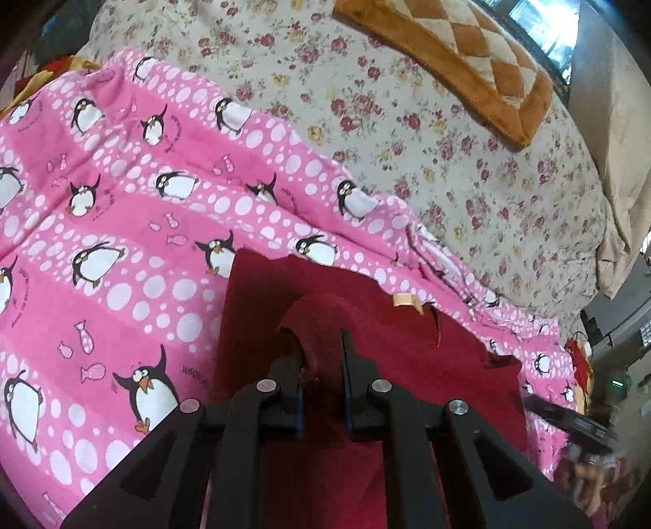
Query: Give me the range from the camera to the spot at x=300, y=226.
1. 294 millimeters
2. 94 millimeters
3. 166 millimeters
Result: 1
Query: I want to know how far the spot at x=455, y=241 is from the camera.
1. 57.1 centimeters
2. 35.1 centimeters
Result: 2
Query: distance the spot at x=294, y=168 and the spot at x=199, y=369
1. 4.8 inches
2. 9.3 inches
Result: 2
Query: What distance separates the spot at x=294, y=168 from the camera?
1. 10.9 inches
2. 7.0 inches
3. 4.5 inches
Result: 1
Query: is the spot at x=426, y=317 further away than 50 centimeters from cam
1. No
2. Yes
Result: 1
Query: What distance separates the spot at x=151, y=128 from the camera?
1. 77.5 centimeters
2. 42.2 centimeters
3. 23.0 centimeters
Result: 3
